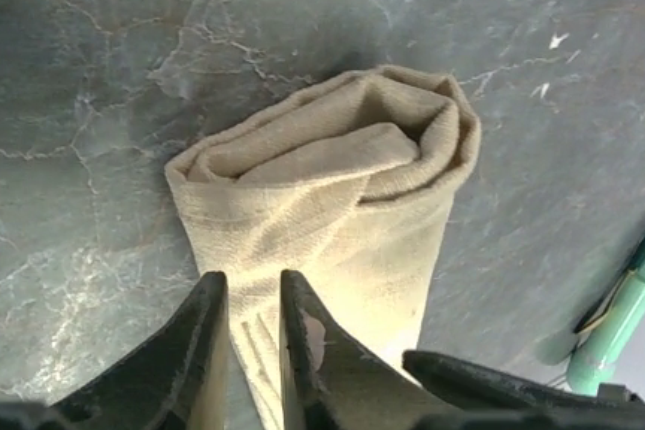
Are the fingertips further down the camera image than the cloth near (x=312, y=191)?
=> yes
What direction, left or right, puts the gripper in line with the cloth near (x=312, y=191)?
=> right
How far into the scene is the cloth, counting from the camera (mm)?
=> 159
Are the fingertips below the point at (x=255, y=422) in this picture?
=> no
